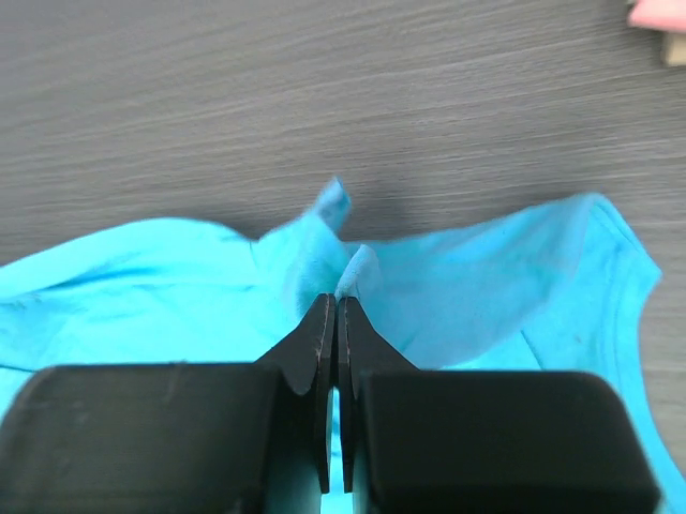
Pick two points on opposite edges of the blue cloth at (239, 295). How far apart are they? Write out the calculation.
True span ≈ 50.4 cm
Edge pixels: (13, 262), (637, 354)
Span in pixels = √((637 - 13)² + (354 - 262)²) = 631 px
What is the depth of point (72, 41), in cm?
44.0
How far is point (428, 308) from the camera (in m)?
0.29
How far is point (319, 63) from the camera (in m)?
0.34
